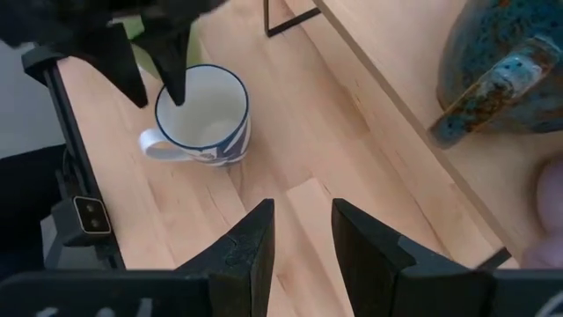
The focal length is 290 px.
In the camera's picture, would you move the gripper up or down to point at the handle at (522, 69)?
Up
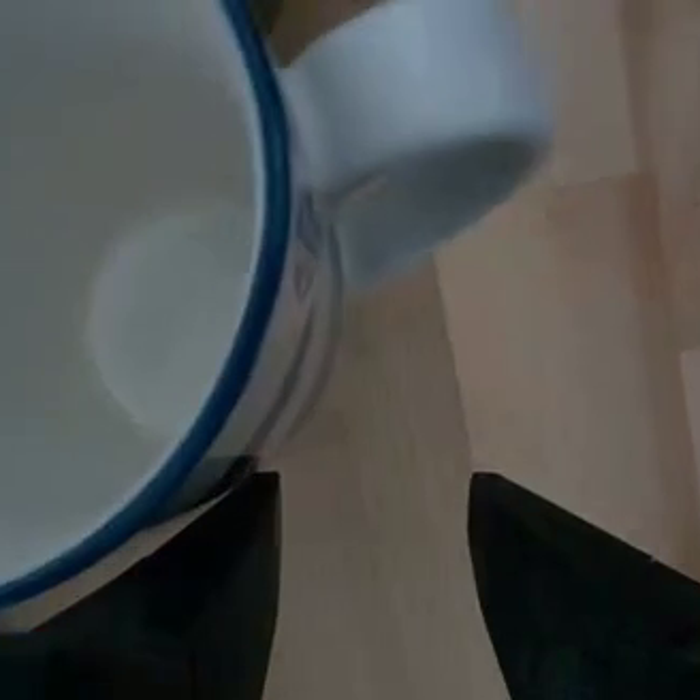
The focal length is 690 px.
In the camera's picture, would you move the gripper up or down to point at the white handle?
Up
